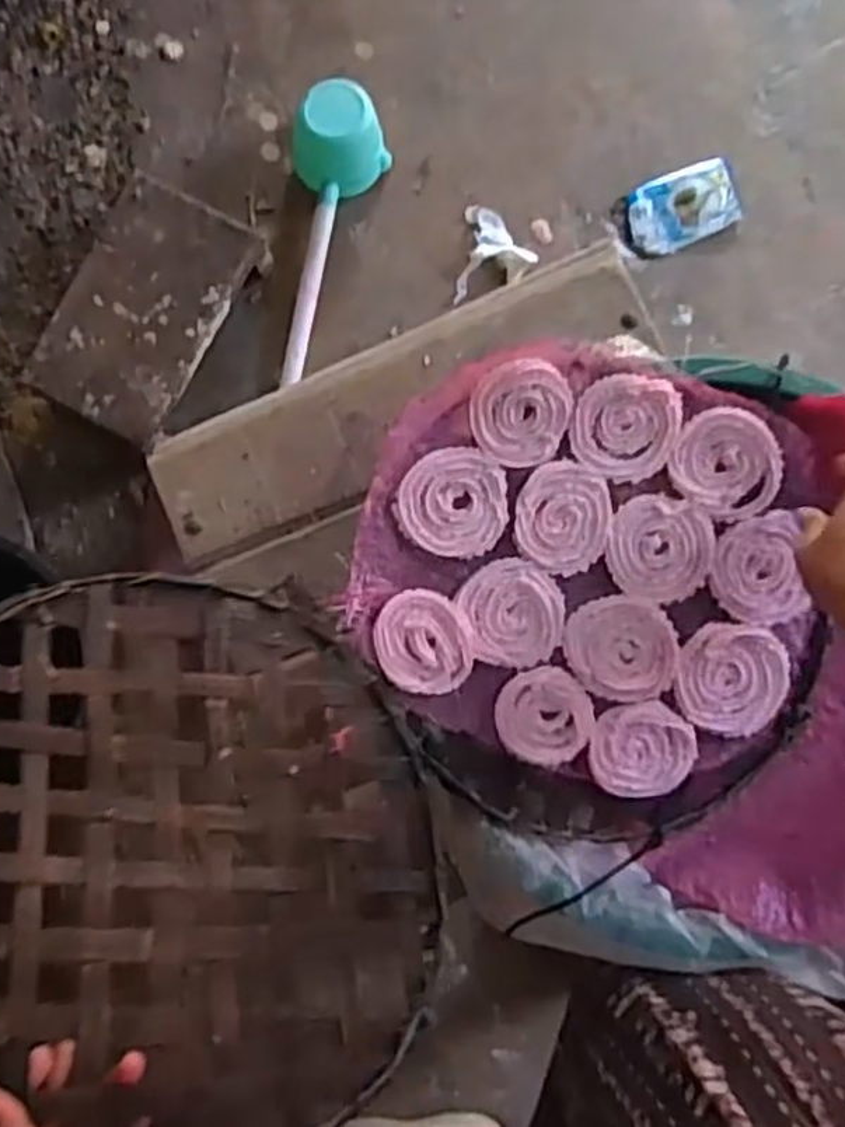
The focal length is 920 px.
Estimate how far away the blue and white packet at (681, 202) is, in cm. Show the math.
Edges: (624, 230), (736, 189)
Real size ≈ 15.6 cm
Size in pixels = sqrt((736 - 624)^2 + (230 - 189)^2) = 119 px
Depth = focal length * real size / size in pixels = 920 * 15.6 / 119 = 120.6 cm
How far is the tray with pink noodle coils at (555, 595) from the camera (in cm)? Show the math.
Edges: (583, 345), (583, 838)
Real size ≈ 37.3 cm
Size in pixels = 838 - 345 = 493 px
Depth = focal length * real size / size in pixels = 920 * 37.3 / 493 = 69.6 cm
